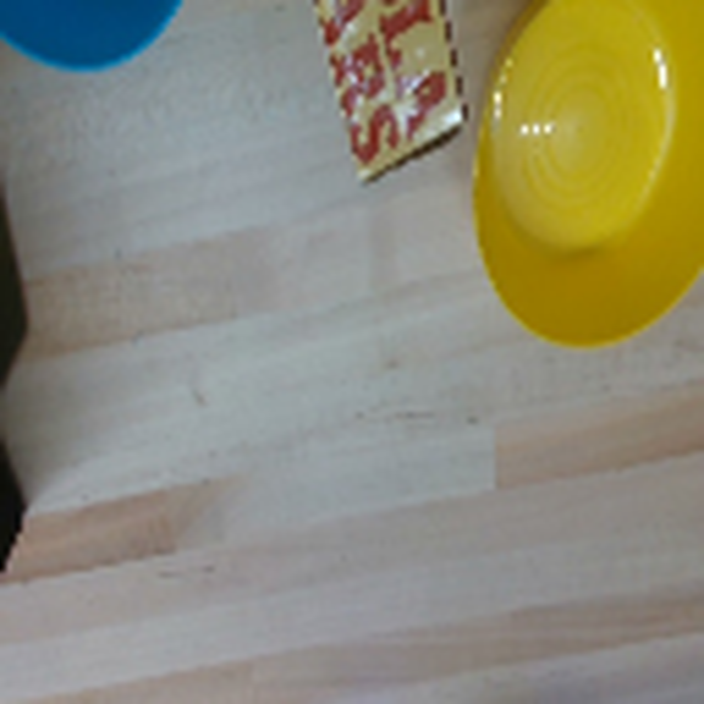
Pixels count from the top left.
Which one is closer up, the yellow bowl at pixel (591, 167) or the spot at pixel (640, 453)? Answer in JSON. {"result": "yellow bowl at pixel (591, 167)"}
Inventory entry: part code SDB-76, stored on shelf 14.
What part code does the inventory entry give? SDB-76
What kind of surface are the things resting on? They are on a light wooden surface made of joined strips.
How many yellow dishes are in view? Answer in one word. One
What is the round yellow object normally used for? It is normally used for holding or serving food.
